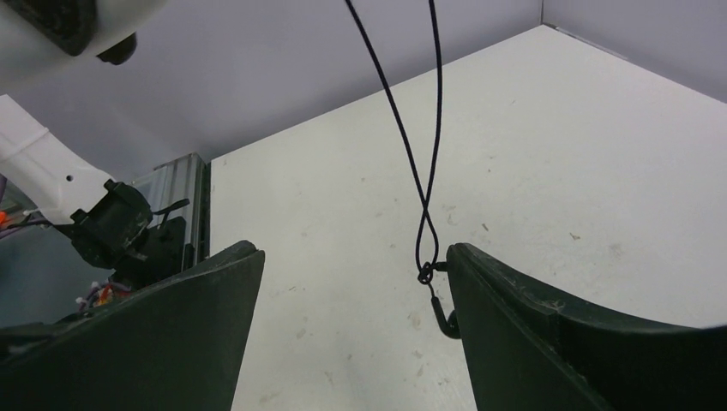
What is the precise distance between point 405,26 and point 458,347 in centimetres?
58.3

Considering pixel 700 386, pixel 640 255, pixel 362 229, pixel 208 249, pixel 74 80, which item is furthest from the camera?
pixel 74 80

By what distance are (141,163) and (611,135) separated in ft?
2.620

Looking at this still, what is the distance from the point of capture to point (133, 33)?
5.40 inches

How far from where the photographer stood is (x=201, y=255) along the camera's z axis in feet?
1.751

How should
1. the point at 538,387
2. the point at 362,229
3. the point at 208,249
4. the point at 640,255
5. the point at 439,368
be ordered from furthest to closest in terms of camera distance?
1. the point at 208,249
2. the point at 362,229
3. the point at 640,255
4. the point at 439,368
5. the point at 538,387

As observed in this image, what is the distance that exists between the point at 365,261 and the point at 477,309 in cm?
33.5

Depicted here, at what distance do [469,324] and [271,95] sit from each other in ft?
2.202

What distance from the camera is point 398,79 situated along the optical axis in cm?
75.6

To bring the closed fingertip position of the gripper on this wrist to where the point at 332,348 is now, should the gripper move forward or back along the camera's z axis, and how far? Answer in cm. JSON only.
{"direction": "forward", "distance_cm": 23.0}

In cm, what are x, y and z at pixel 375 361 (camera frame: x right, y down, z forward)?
(1.5, 15.1, 35.7)

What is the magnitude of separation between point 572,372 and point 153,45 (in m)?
0.720

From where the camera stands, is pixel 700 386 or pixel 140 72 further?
pixel 140 72

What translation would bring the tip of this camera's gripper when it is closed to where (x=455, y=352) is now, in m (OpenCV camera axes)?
(0.091, 0.119, 0.194)

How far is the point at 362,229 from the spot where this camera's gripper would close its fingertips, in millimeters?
333

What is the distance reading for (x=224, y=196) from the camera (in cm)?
61.9

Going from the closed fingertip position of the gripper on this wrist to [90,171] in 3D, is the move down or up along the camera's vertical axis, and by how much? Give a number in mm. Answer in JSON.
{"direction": "up", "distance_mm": 55}

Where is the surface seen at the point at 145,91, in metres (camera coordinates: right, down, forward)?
(-0.377, -0.199, 0.646)

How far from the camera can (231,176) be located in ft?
2.145

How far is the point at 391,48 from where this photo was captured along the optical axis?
0.713 meters

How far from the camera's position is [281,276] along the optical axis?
46.3 cm

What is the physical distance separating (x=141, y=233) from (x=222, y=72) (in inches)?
13.14

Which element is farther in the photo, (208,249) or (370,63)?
(370,63)

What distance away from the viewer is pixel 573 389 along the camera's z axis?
0.210 feet

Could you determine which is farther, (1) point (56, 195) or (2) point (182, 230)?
(2) point (182, 230)

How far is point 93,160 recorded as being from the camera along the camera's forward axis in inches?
27.61

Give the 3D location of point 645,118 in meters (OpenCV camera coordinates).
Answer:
(0.375, -0.114, 0.483)
